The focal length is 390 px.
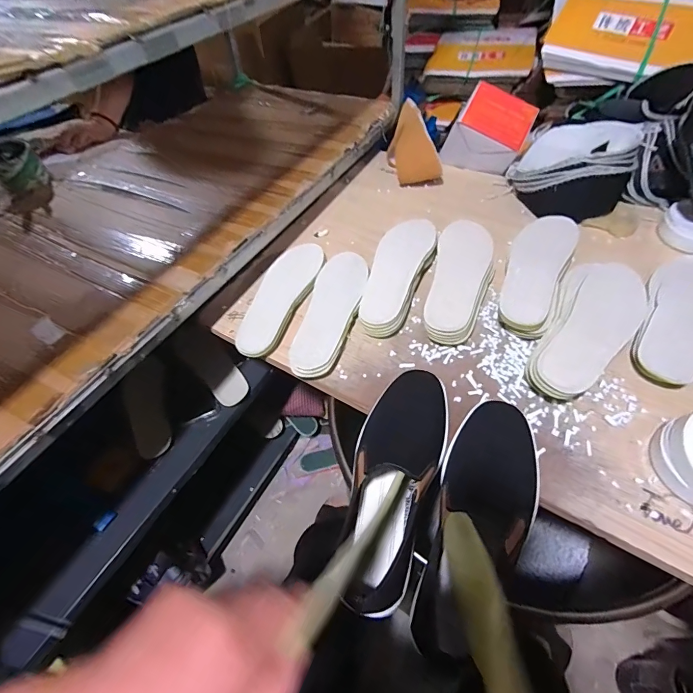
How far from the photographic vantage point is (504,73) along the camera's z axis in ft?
3.875

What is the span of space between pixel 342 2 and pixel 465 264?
212.9 centimetres

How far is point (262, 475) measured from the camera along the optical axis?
39.78 inches

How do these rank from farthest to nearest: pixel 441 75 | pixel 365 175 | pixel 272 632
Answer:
pixel 441 75, pixel 365 175, pixel 272 632

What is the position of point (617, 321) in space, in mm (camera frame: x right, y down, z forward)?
(359, -33, 510)

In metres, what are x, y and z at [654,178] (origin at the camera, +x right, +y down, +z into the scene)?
(0.549, -0.300, 0.687)

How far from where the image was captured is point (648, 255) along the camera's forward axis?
24.73 inches

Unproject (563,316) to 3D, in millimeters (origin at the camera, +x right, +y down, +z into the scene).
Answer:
(298, -41, 528)

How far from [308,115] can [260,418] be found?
74.3 cm

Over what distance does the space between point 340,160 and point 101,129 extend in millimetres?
672

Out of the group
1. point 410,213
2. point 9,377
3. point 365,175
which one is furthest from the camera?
point 365,175

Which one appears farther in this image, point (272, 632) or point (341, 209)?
point (341, 209)

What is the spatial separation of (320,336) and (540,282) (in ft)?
1.079

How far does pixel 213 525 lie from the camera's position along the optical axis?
904 millimetres

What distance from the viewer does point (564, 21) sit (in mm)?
830

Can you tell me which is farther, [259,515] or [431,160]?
[259,515]

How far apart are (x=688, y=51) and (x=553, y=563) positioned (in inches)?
40.54

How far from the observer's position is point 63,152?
2.933 feet

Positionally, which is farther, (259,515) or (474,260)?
(259,515)

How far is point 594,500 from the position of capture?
425 mm

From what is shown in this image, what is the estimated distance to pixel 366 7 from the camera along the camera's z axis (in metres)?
1.975

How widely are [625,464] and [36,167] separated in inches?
42.67

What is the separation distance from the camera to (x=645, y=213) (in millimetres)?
689
